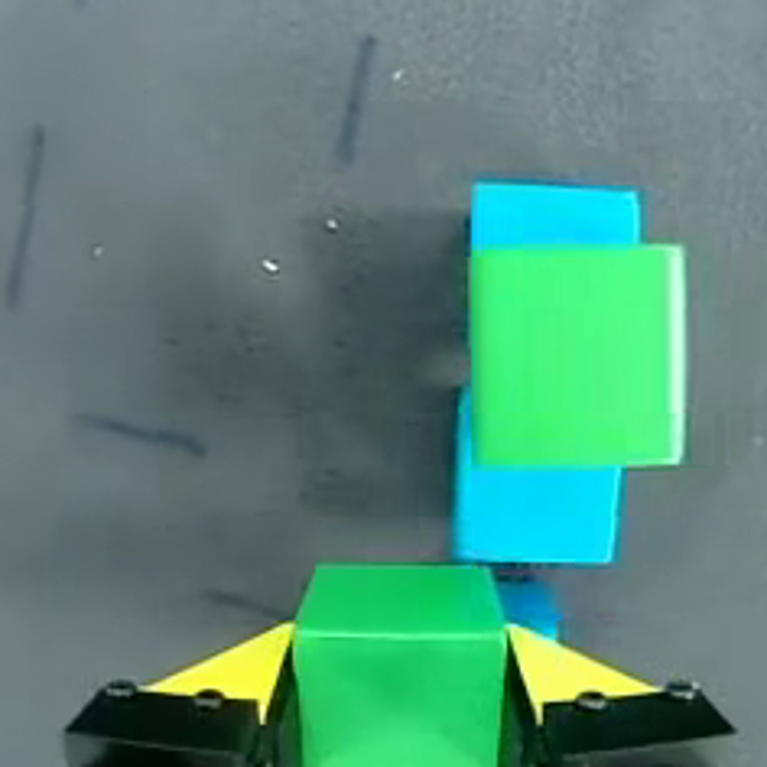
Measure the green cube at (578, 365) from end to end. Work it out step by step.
Real size ≈ 3.0 cm
Opposite edges: (578, 248), (578, 466)
Size in the image = 466 − 248 = 218 px
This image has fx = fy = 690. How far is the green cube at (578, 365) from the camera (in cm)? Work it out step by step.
Depth = focal length × real size ÷ size in the image = 690 × 3.0 ÷ 218 = 9.5 cm
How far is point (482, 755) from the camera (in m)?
0.094
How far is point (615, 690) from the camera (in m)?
0.080
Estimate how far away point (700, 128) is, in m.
0.141
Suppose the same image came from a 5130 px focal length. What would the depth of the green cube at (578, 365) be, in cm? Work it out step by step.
Depth = focal length × real size ÷ size in the image = 5130 × 3.0 ÷ 218 = 70.6 cm
